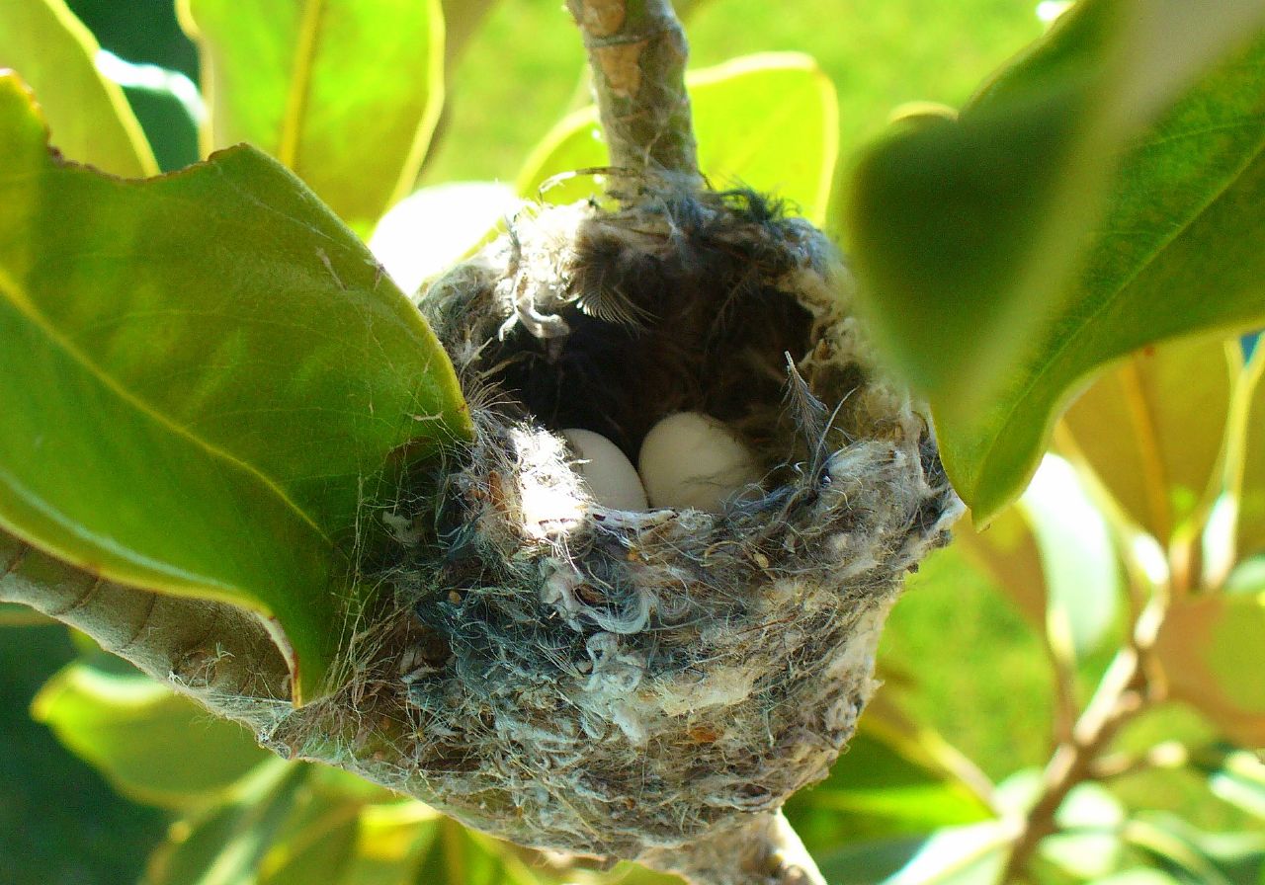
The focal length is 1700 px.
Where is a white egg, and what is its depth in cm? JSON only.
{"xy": [695, 463], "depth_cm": 13.7}
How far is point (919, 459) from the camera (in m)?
0.116
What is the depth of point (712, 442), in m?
0.138
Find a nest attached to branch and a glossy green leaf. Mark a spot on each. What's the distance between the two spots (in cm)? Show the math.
Nest attached to branch: at (651, 599), depth ≈ 11.1 cm
Glossy green leaf: at (728, 131), depth ≈ 13.7 cm
Offset across the image ≈ 3.6 cm
Depth offset = 13.7 - 11.1 = 2.6 cm
Straight-line distance = √(offset across the image² + depth offset²) = √(3.6² + 2.6²) = 4.4 cm
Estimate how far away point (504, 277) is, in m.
0.132
